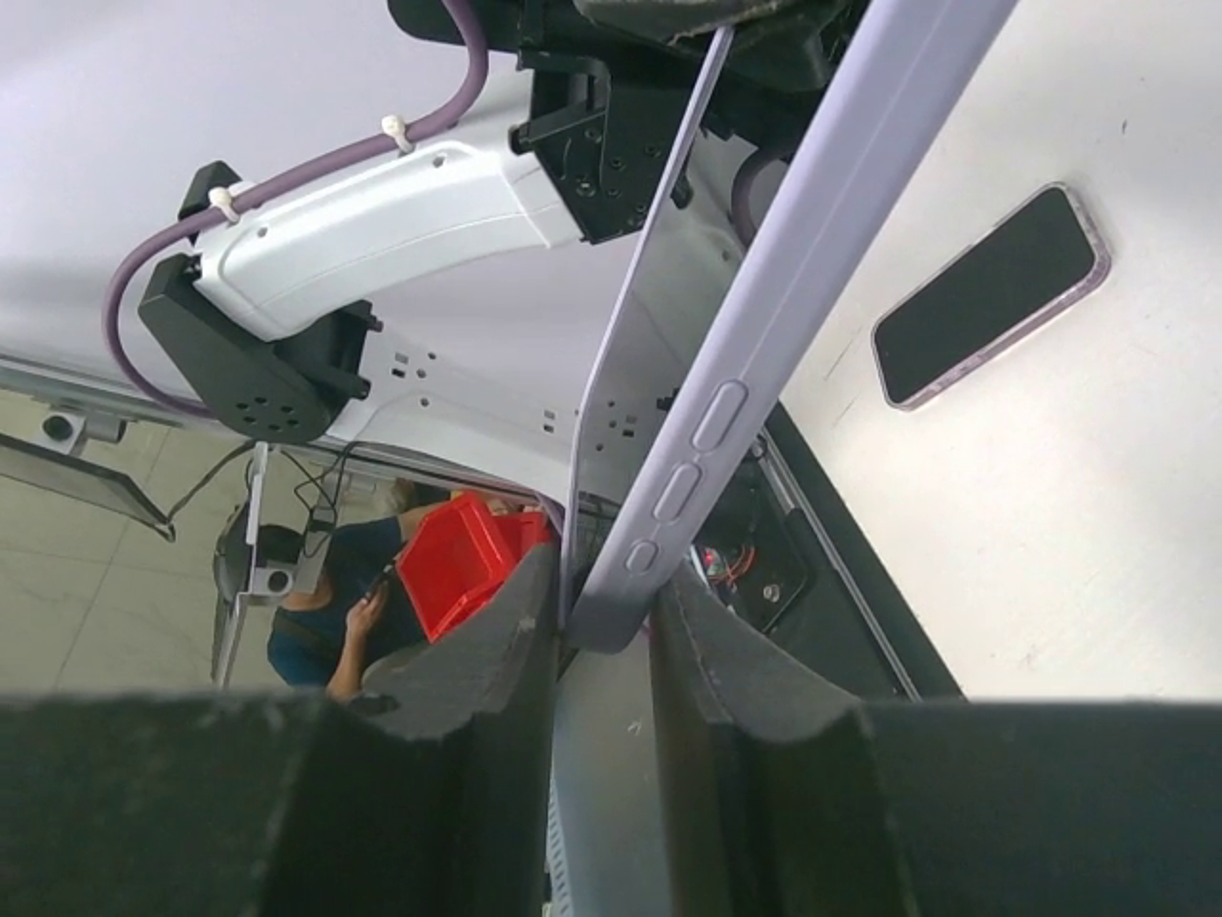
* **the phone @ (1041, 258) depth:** 41.3cm.
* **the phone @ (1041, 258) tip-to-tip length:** 14.7cm.
